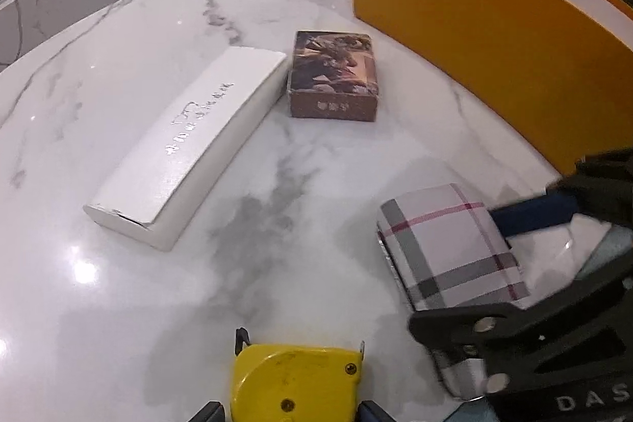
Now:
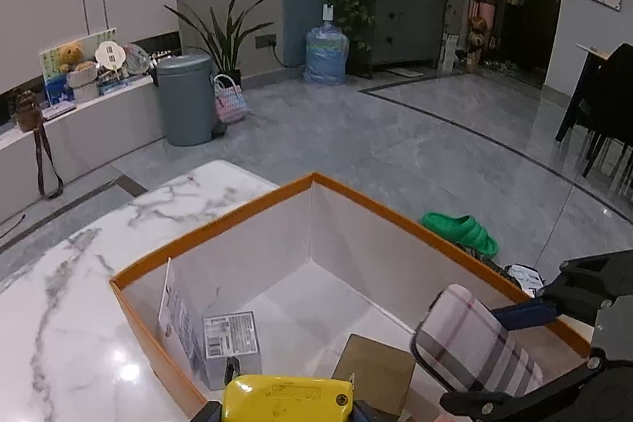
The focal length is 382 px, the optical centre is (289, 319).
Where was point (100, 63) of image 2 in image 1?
out of view
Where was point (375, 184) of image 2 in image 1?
hidden
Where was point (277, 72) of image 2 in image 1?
out of view
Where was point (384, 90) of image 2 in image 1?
out of view
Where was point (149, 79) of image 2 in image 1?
out of view
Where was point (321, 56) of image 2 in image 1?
out of view
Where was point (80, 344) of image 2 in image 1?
[266, 2]
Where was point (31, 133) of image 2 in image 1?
out of view
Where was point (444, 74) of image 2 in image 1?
out of view
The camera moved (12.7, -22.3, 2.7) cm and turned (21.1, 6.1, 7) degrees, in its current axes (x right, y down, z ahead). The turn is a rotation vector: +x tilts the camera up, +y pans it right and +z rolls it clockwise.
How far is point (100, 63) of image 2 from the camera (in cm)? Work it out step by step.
Match in image 1: out of view, so can't triangulate
Estimated depth ~ 128.1 cm
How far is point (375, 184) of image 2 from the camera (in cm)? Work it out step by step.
Match in image 1: hidden, so can't triangulate
Estimated depth ~ 133.7 cm
